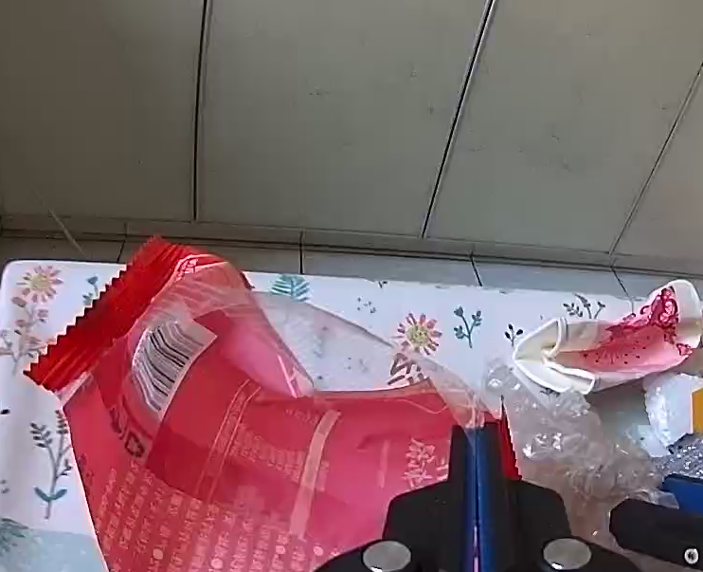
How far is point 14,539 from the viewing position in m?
0.17

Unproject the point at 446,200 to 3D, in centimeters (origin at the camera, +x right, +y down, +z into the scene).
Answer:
(16.1, -14.6, 98.5)

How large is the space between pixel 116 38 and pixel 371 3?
36.7cm

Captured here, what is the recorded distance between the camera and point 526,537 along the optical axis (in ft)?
0.27

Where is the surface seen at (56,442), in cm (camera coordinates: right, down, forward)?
(-11.8, 5.8, 20.2)

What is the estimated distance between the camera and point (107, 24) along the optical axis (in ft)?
2.36

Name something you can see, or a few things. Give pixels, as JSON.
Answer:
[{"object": "red snack wrapper", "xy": [254, 458]}]

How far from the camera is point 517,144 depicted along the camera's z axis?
0.92 m

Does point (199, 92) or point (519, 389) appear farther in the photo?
point (199, 92)

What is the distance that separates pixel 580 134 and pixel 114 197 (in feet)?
2.58

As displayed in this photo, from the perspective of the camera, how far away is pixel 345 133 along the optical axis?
883mm

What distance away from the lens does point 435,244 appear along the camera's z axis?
1.05 meters

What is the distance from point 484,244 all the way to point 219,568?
977 mm

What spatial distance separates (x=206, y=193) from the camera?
0.94 metres

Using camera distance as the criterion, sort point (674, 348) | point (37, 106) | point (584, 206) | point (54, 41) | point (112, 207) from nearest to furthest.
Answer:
point (674, 348)
point (54, 41)
point (37, 106)
point (112, 207)
point (584, 206)

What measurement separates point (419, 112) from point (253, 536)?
2.635 ft

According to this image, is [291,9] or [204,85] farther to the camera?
[204,85]

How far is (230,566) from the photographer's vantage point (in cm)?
13.7
